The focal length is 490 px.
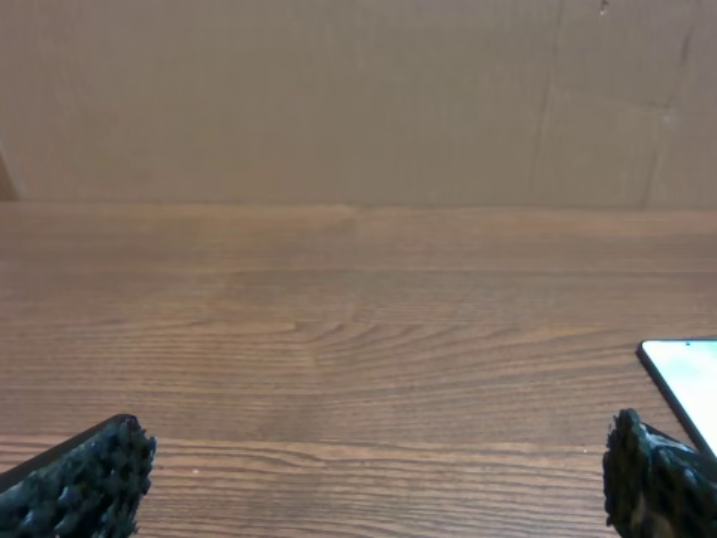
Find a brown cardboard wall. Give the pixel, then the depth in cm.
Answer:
(354, 90), 56.0 cm

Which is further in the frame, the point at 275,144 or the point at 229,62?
the point at 275,144

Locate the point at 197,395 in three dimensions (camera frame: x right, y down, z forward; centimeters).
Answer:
(-11.1, 8.8, 34.2)

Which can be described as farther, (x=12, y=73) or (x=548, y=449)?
(x=12, y=73)

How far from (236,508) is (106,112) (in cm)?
52.1

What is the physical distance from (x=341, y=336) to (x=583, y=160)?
389 mm

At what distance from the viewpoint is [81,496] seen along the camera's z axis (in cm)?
7.8

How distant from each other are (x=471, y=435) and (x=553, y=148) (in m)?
0.40

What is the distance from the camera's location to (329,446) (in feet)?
0.98

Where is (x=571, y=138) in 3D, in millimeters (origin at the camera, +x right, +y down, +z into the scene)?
(254, -156, 564)

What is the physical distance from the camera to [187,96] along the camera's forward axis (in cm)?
58.2

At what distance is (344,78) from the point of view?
21.82 inches

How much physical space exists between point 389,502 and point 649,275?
0.35 meters

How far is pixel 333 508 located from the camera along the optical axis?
0.26 meters

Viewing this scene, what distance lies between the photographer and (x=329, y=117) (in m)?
0.58

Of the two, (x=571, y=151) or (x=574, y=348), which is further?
(x=571, y=151)

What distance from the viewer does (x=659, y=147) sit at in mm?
559

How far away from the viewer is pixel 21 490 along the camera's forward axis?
0.219 feet
